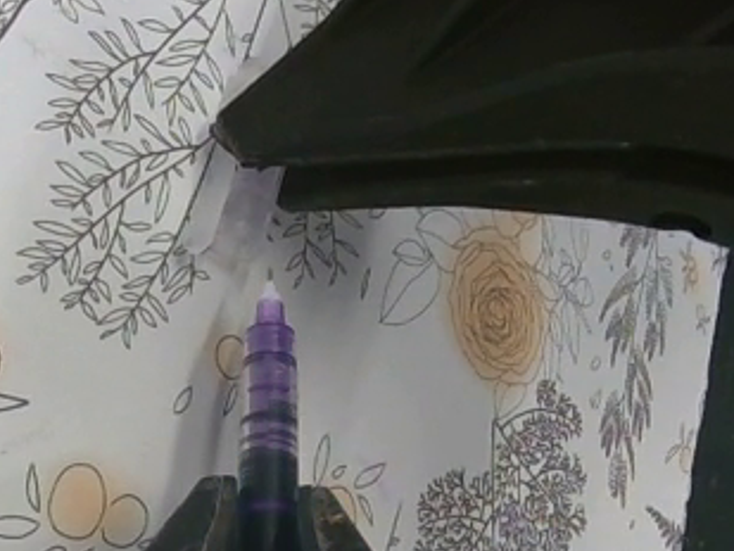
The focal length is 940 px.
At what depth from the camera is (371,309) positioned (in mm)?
211

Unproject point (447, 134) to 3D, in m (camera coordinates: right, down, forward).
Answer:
(0.013, -0.022, 0.154)

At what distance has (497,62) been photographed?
0.511ft

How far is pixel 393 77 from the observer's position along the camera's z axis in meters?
0.164

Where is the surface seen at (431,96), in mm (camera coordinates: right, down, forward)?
(10, -29, 159)

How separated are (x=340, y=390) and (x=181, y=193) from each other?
5.4cm

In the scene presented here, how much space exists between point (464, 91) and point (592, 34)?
2.1 cm

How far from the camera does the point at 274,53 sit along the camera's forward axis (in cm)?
20.4

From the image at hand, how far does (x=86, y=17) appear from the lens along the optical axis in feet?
0.562

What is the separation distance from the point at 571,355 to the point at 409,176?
117mm

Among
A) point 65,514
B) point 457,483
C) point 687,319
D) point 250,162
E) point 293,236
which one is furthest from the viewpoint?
point 687,319

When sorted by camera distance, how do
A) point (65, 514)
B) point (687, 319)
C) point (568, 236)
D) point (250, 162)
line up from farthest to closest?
point (687, 319) → point (568, 236) → point (250, 162) → point (65, 514)

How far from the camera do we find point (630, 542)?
10.78 inches

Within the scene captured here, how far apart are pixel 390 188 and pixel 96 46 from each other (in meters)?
0.060

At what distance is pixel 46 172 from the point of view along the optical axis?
0.159m

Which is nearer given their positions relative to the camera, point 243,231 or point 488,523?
point 243,231

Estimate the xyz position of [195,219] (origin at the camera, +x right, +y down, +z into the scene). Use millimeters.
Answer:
(-33, -11, 181)

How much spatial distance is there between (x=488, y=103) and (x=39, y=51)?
7.8 cm

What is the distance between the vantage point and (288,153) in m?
0.170

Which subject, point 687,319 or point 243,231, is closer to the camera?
point 243,231

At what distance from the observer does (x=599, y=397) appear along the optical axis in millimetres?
274

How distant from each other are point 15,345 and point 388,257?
9.5 cm

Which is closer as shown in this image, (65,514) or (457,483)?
(65,514)
